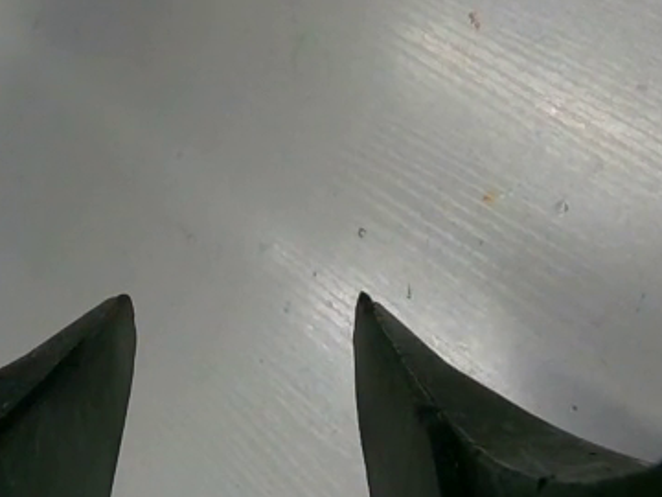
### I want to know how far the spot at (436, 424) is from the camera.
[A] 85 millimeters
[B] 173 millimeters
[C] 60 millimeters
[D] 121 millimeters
[A]

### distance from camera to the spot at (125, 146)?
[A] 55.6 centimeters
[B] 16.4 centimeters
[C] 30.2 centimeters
[C]

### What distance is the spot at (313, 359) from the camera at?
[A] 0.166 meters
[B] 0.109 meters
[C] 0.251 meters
[C]

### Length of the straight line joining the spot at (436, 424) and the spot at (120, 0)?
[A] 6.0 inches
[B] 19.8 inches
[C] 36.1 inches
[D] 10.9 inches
[D]

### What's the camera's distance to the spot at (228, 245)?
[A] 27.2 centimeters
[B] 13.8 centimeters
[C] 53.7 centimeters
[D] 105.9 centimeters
[A]

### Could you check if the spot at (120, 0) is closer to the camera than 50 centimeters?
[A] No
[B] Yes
[B]

